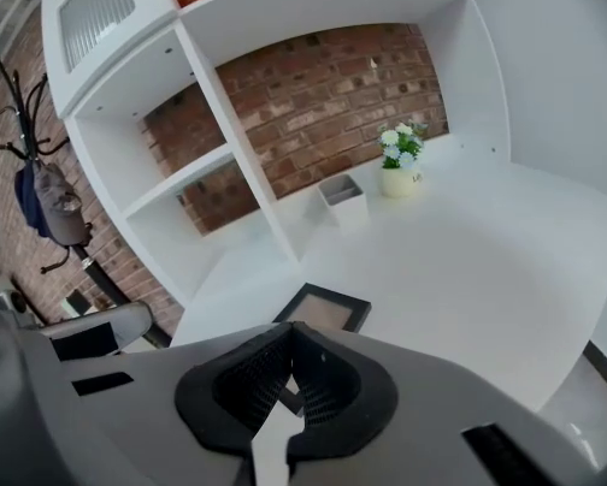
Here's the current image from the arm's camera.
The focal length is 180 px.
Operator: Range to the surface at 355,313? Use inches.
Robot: 9 inches
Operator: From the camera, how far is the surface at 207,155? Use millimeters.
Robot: 243 millimeters
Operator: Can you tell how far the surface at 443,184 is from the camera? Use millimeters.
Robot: 388 millimeters
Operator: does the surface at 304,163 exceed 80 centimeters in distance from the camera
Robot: no
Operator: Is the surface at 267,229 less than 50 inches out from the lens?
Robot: yes
